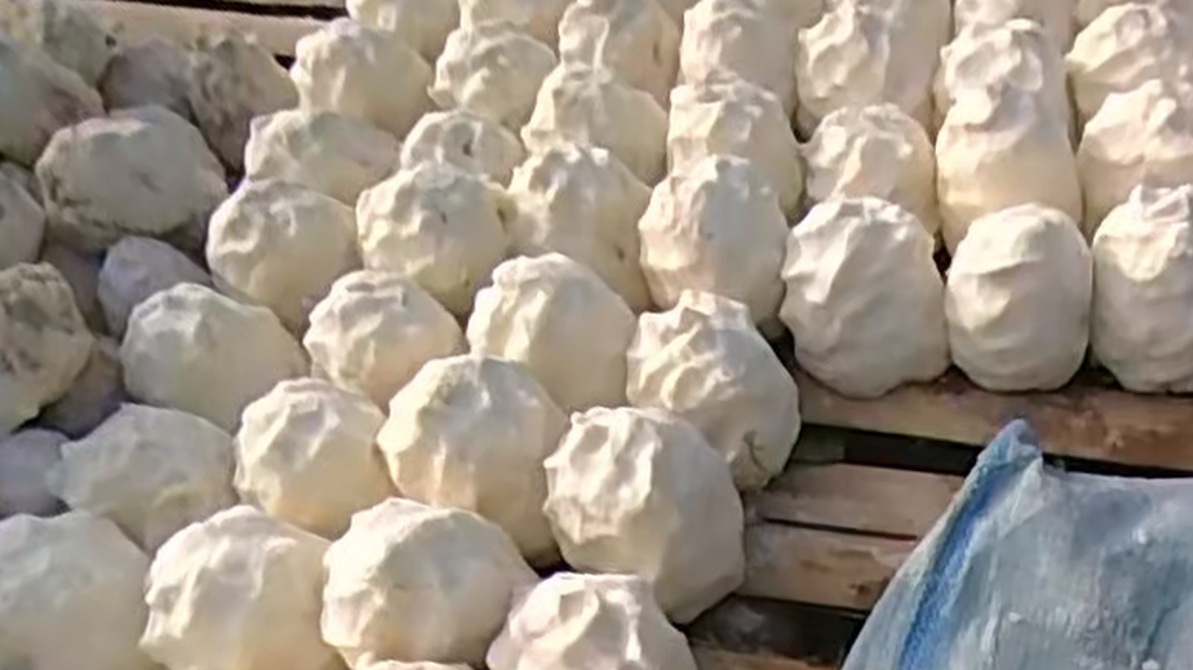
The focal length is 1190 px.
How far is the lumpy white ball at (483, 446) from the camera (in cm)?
58.5
